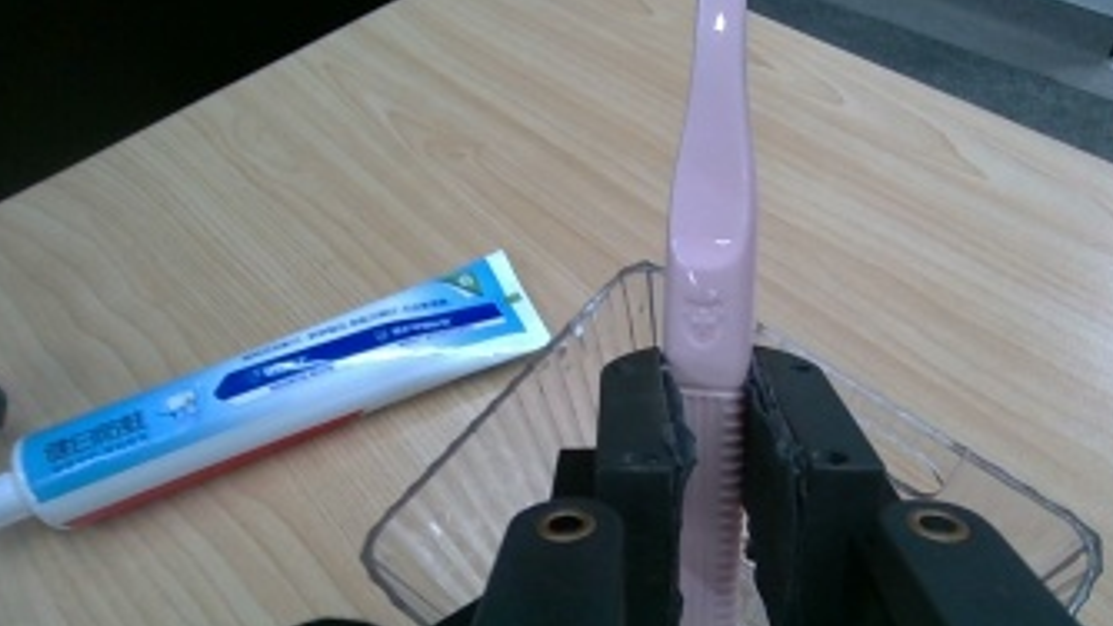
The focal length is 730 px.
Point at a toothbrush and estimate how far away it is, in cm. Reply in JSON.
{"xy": [708, 301], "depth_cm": 9.6}
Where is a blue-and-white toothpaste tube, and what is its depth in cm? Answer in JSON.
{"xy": [104, 461], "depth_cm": 24.8}
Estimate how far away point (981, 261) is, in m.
0.314
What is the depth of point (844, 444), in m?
0.079
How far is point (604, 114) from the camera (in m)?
0.390
